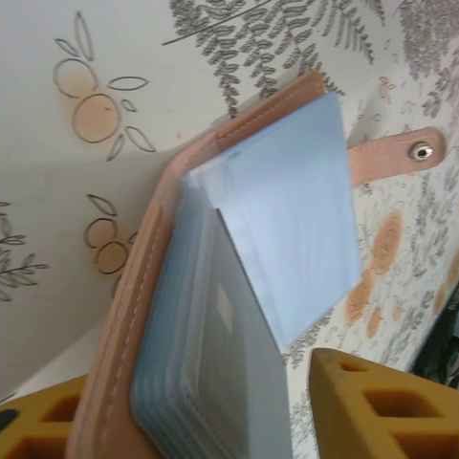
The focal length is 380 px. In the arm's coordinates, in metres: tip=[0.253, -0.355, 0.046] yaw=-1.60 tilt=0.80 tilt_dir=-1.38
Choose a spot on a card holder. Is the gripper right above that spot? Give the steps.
Card holder: pixel (105, 432)
Where the gripper would land: (156, 318)
Offset right in the picture ≈ -0.039 m
Offset up in the picture ≈ 0.016 m, after correcting for the viewing angle (in raw pixels, the point is below the landing spot)
Picture right, in the arm's axes = (cos(yaw), sin(yaw)) = (cos(-1.60), sin(-1.60)) = (-0.029, -1.000)
Picture up, in the arm's axes = (-sin(yaw), cos(yaw)) = (1.000, -0.029)
Move = offset right × picture right + offset up × picture up = -0.039 × (-0.029, -1.000) + 0.016 × (1.000, -0.029) = (0.017, 0.039) m
Goal = tip + move = (0.253, -0.355) + (0.017, 0.039) = (0.270, -0.316) m
Distance to move = √(0.017² + 0.039²) = 0.043 m
Lined up (within 0.02 m)? 0.043 ≥ 0.02, so no
